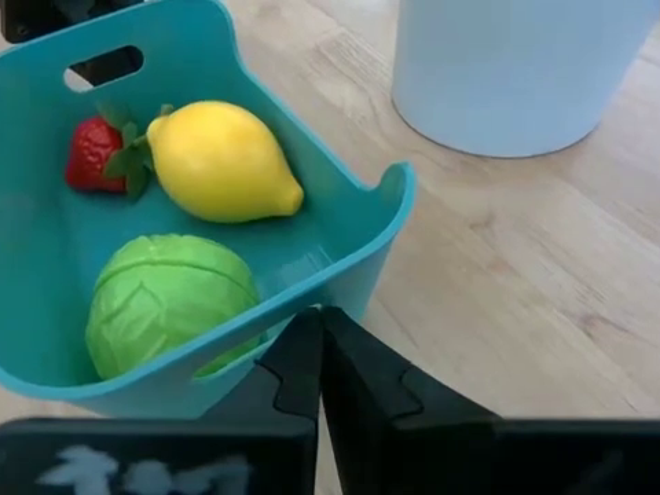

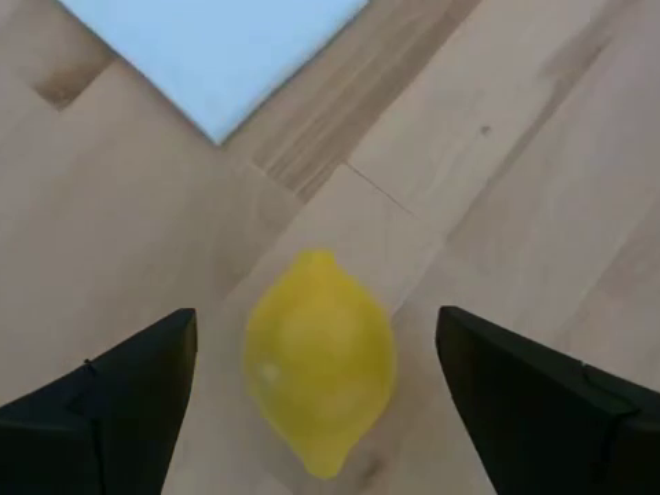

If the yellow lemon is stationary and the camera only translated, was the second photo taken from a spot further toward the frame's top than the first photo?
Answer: yes
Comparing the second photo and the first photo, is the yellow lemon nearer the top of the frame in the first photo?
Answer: yes
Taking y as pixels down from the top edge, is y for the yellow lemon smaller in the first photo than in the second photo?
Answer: yes
